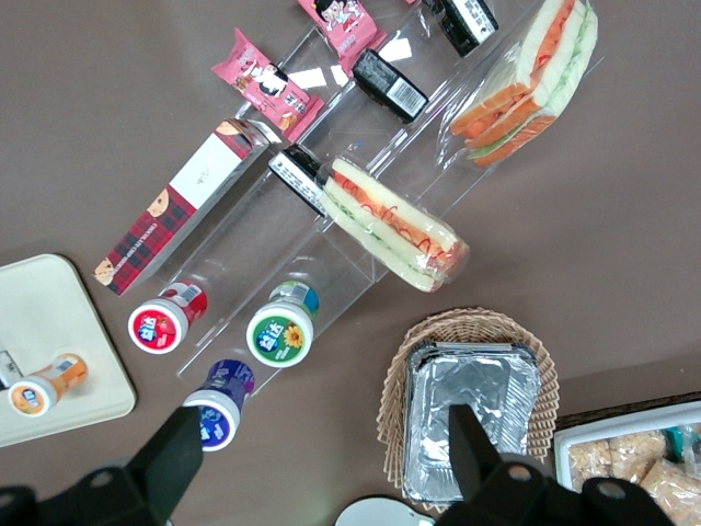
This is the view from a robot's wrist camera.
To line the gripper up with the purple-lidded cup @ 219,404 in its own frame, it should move 0.12 m to the left and 0.11 m down.
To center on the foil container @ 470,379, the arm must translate right.
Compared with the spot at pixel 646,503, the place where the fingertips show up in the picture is higher.
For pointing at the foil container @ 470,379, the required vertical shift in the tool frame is down.
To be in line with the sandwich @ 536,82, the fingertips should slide 0.13 m to the right.
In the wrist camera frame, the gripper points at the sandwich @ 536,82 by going up.
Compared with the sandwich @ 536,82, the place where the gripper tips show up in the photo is lower.
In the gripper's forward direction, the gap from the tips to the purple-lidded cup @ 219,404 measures 0.22 m.
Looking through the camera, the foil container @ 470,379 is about 0.55 m away.
